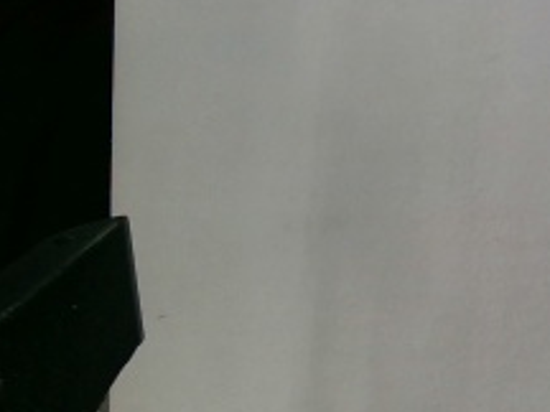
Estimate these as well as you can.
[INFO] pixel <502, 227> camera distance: 7.5in
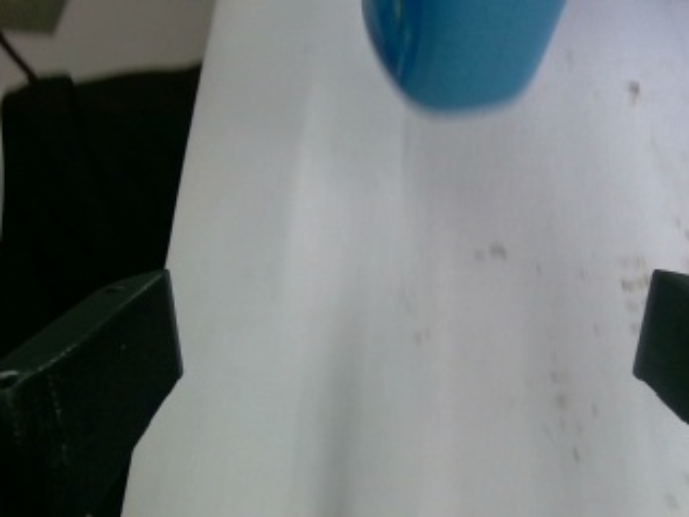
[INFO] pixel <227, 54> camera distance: 11.0in
